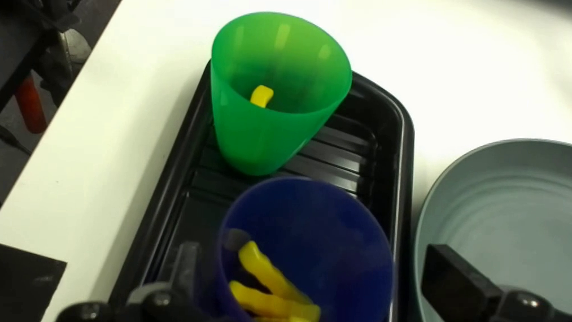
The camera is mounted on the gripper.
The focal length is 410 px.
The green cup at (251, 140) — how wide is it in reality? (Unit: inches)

2.9

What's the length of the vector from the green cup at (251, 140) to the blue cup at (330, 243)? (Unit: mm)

71

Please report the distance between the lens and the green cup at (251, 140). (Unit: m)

0.233

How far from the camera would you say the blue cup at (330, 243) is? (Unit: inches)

8.3

